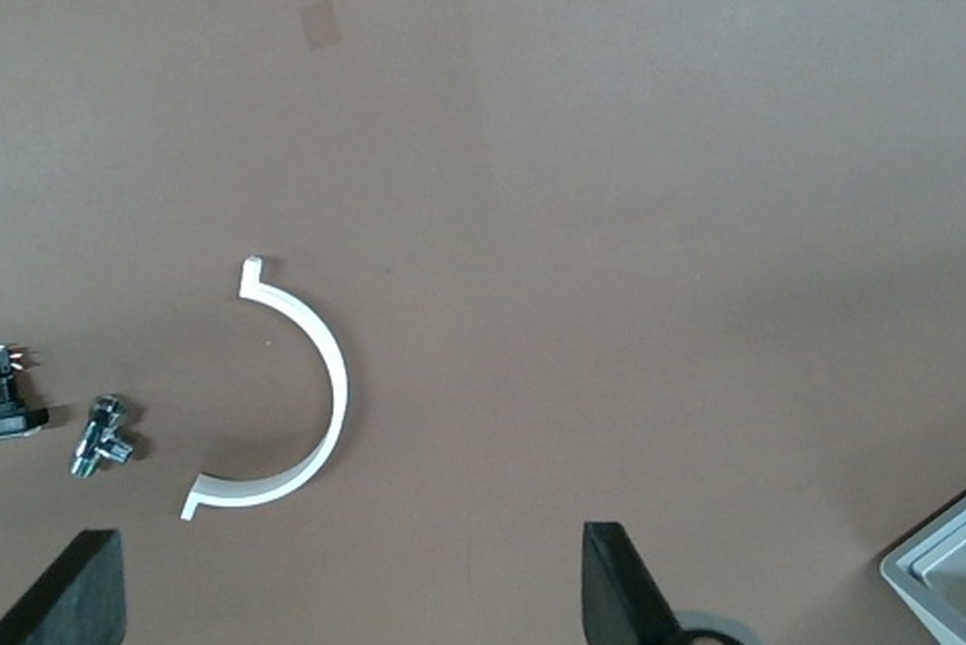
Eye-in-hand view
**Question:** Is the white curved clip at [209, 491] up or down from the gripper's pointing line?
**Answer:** It's down.

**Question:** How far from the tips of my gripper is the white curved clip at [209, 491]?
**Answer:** Something like 427 mm.

